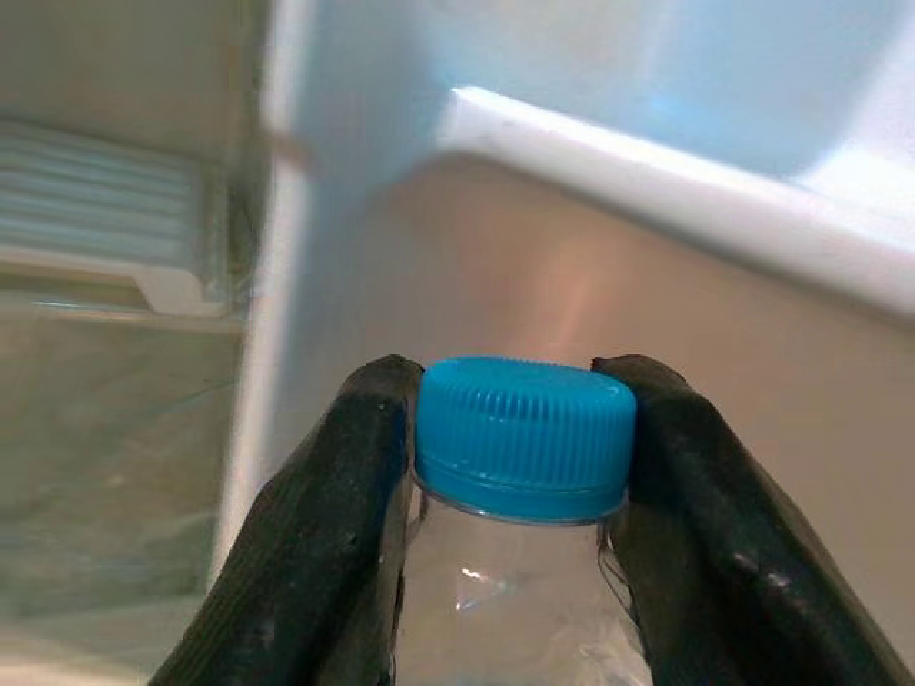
Range to the bottle cap? (Unit: mm) Just the number. 72
I'm about to grab the bottle cap. How wide is it? (Unit: mm) Just the number. 29
